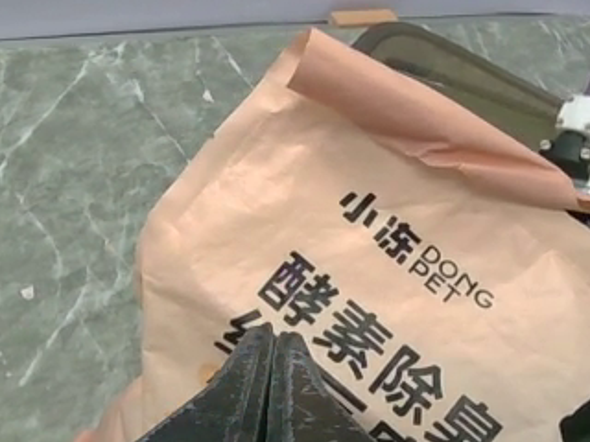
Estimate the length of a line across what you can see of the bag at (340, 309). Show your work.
Physical size ≈ 16.9 cm
Edges: (145, 223), (570, 411)
Apparent size = √((570 - 145)² + (411 - 223)²) = 465 px
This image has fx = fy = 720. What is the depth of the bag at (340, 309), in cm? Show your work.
Distance from the camera = focal length · physical size / apparent size = 720 · 16.9 / 465 = 26.2 cm
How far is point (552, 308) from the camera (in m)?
0.255
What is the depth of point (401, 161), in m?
0.240
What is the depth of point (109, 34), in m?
0.695
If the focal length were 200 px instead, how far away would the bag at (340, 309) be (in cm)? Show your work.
Distance from the camera = focal length · physical size / apparent size = 200 · 16.9 / 465 = 7.3 cm
